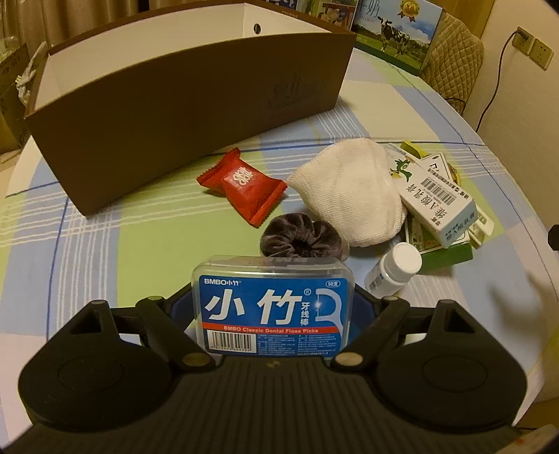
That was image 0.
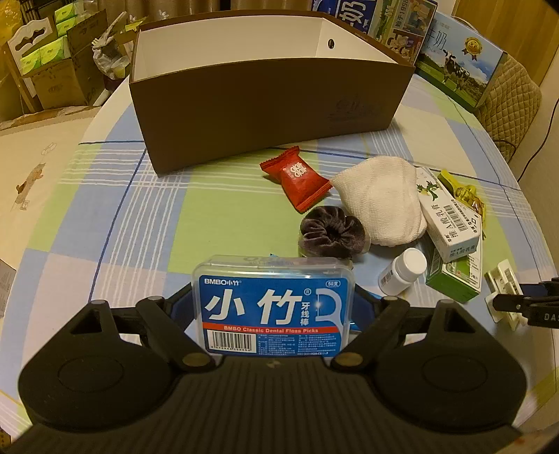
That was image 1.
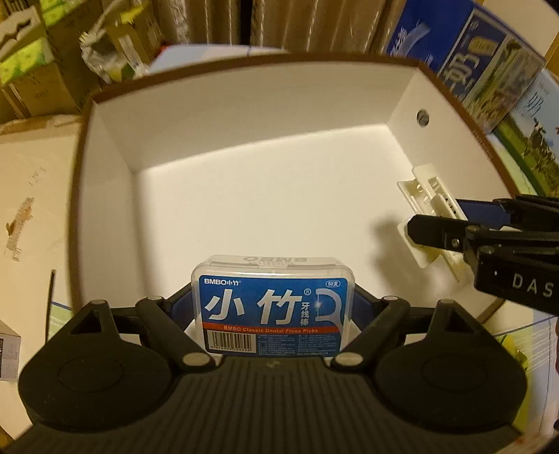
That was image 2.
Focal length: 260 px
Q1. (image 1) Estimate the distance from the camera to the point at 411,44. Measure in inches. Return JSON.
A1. {"estimate_in": 17.8}

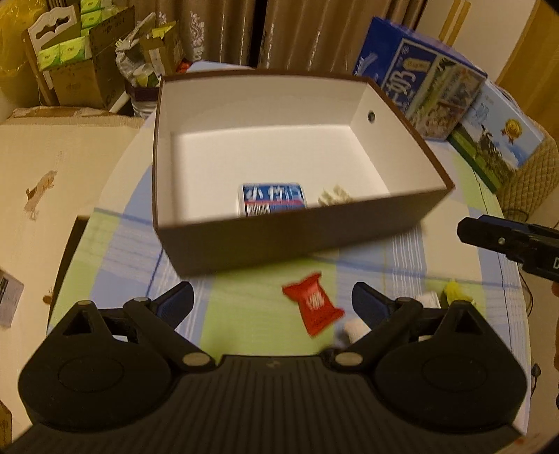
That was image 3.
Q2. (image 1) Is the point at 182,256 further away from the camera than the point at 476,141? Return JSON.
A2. {"estimate": false}

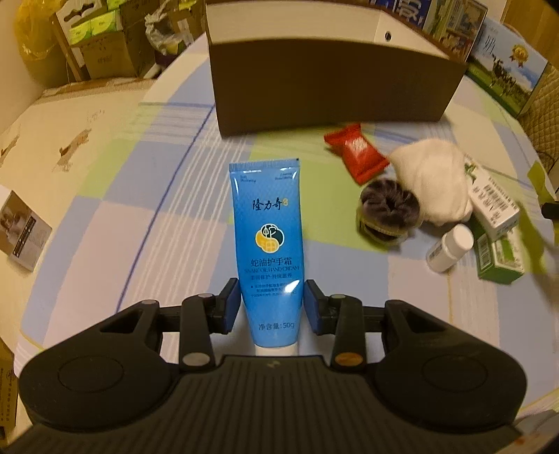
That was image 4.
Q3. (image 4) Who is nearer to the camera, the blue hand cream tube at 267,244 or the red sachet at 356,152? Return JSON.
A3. {"estimate": "blue hand cream tube"}

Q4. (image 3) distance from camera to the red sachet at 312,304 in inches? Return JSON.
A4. {"estimate_in": 10.7}

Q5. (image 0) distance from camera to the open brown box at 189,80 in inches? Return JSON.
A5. {"estimate_in": 6.9}

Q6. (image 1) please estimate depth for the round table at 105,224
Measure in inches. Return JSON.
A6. {"estimate_in": 9.1}

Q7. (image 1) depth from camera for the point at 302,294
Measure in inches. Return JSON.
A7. {"estimate_in": 4.6}

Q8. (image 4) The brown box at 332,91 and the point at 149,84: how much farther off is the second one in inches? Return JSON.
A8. {"estimate_in": 22.7}

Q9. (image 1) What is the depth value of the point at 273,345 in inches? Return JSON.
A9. {"estimate_in": 4.6}

